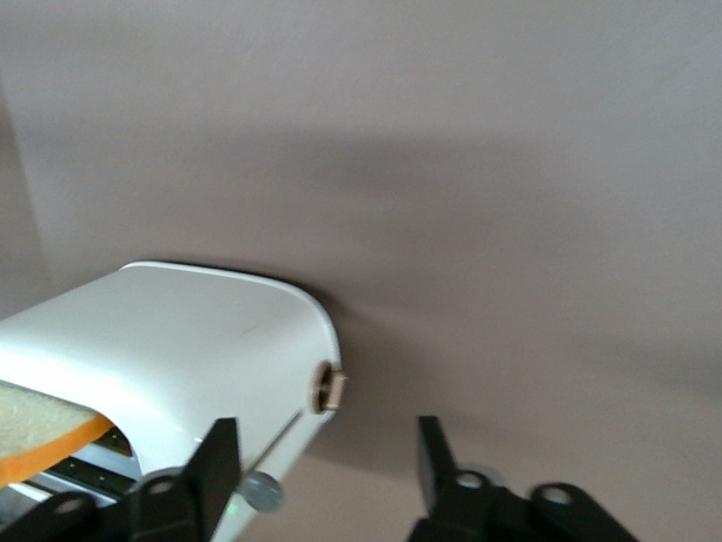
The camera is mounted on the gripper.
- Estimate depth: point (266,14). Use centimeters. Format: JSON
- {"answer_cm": 30.9}
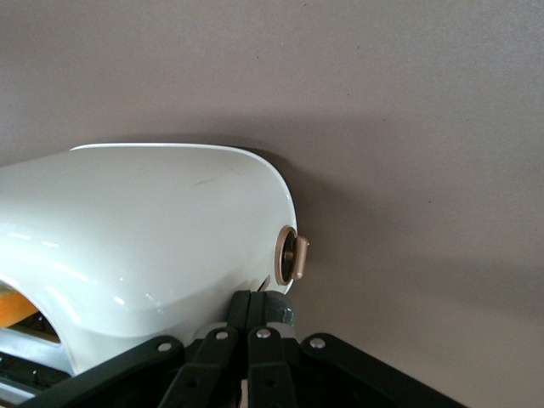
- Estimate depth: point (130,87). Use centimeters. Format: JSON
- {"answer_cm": 25.9}
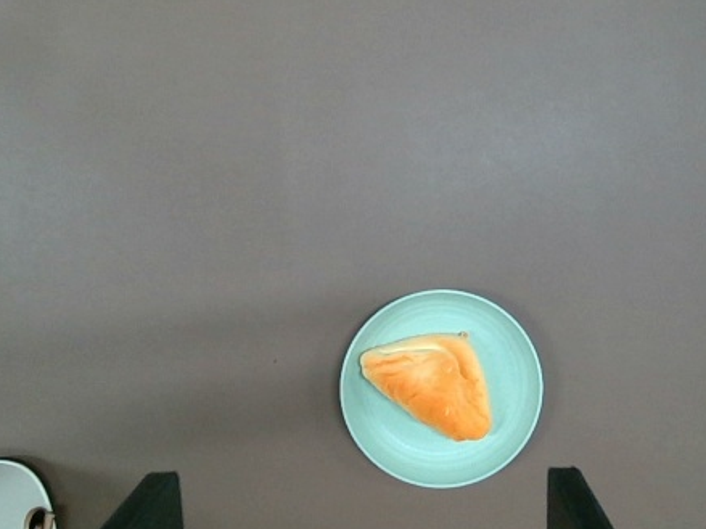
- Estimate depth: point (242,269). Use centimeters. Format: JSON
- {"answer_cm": 64.0}
